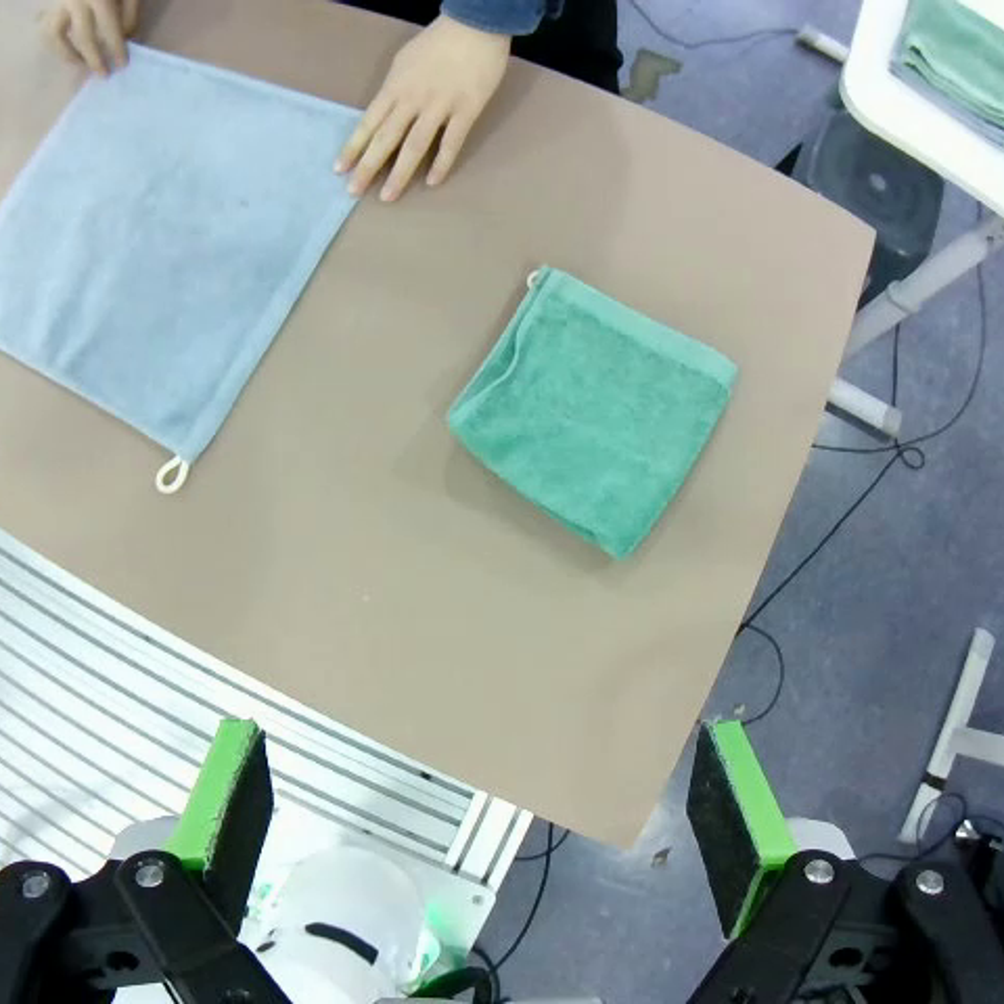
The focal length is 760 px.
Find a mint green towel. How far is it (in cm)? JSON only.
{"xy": [592, 408], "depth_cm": 56.0}
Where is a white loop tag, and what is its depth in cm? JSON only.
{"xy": [174, 471], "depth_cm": 57.4}
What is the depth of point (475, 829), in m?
0.679
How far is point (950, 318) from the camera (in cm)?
155.4
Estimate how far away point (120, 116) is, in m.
0.614
